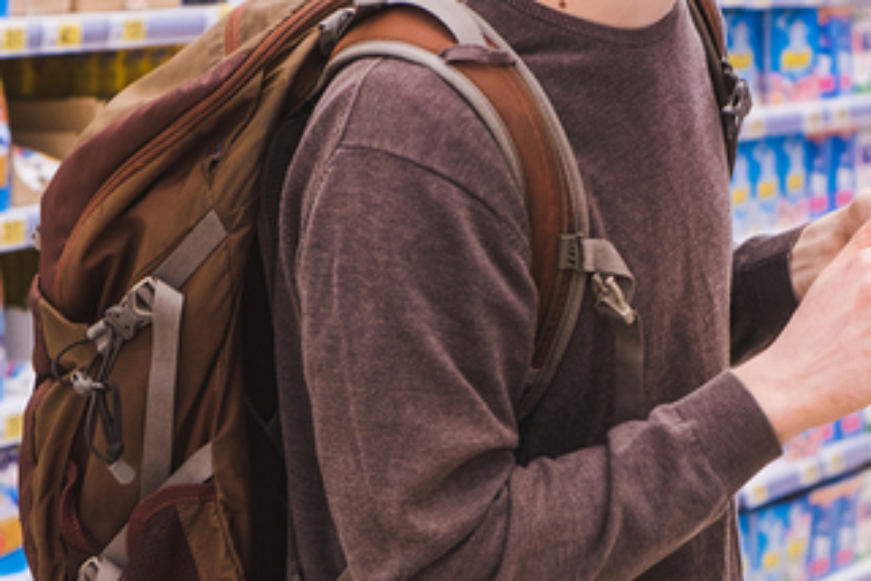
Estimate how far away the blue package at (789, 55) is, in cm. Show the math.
Opposite edges: (792, 8), (793, 101)
True span ~ 22.0 cm
Span in the image = sqrt((793 - 792)**2 + (101 - 8)**2) = 93 px
Focal length ~ 1650 px
Depth = focal length * true span / span in the image = 1650 * 22.0 / 93 = 390.3 cm
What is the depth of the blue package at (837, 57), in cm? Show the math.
Opposite edges: (834, 7), (833, 96)
True span ~ 21.6 cm
Span in the image = sqrt((834 - 833)**2 + (96 - 7)**2) = 89 px
Depth = focal length * true span / span in the image = 1650 * 21.6 / 89 = 400.4 cm
